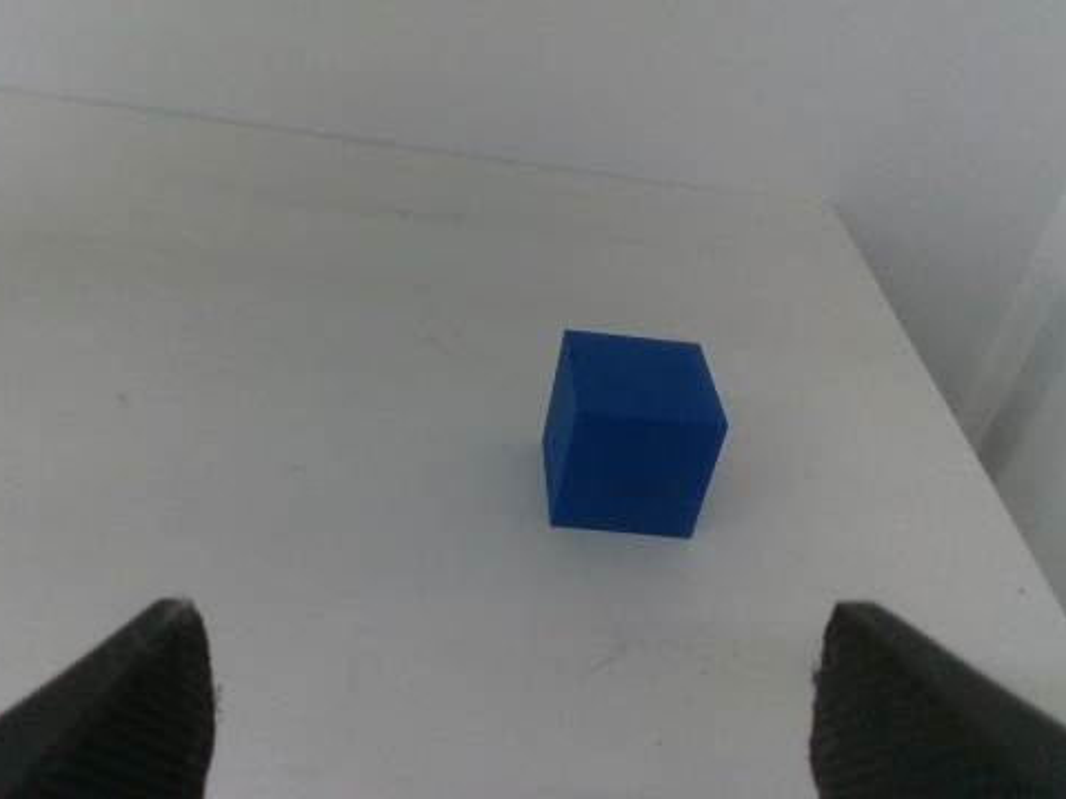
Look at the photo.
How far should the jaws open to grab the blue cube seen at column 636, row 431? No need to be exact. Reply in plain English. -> It measures about 6 cm.
